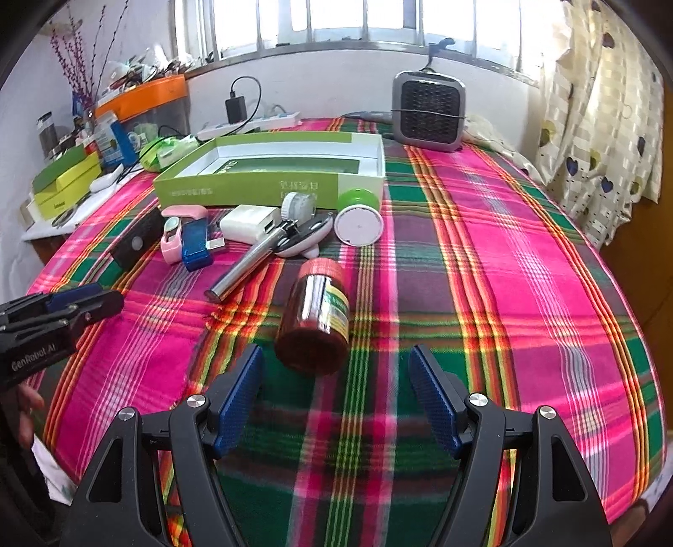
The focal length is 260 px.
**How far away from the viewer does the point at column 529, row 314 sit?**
5.2 inches

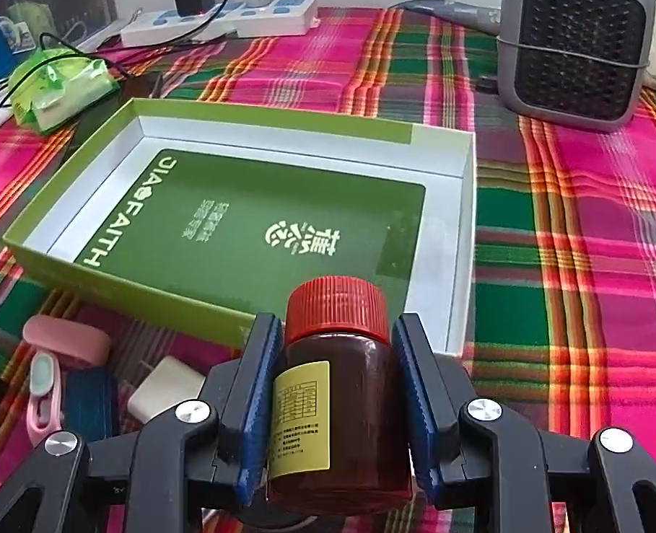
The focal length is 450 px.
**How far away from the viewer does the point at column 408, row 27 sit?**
17.4 inches

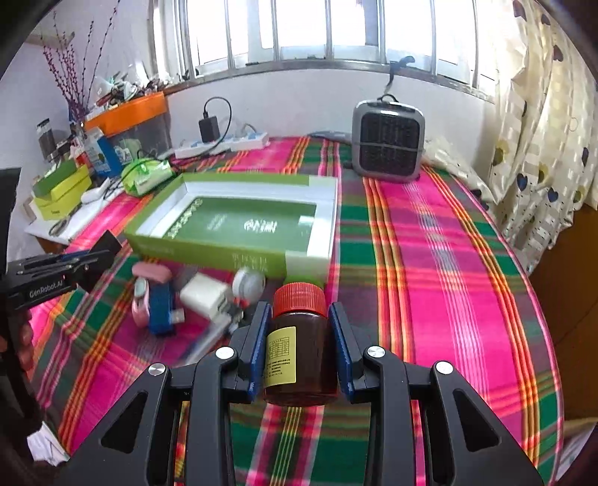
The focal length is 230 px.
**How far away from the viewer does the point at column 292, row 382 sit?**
3.0 inches

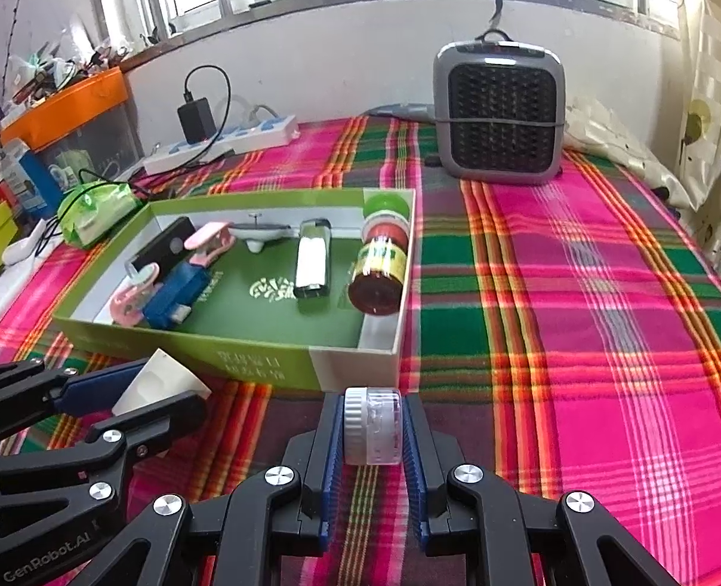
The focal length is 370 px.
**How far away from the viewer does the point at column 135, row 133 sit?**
23.7 inches

